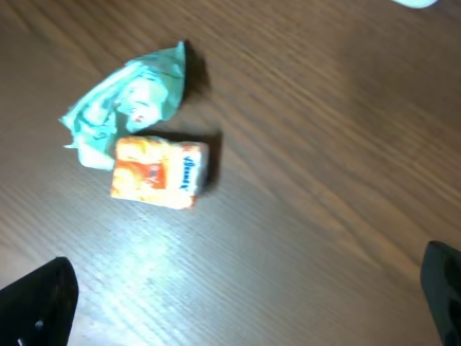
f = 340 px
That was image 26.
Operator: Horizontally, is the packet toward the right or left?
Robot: Left
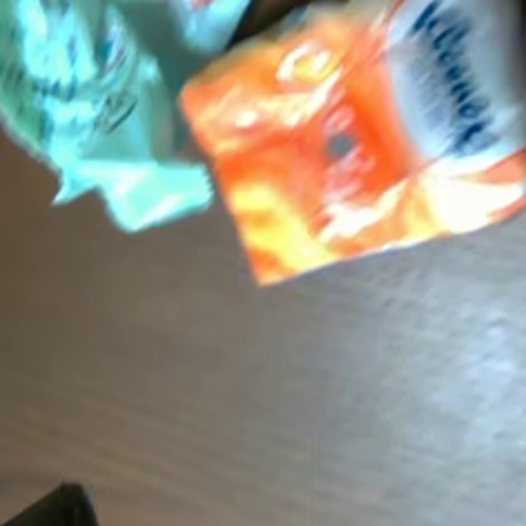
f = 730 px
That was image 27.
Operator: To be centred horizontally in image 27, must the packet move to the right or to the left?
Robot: Left
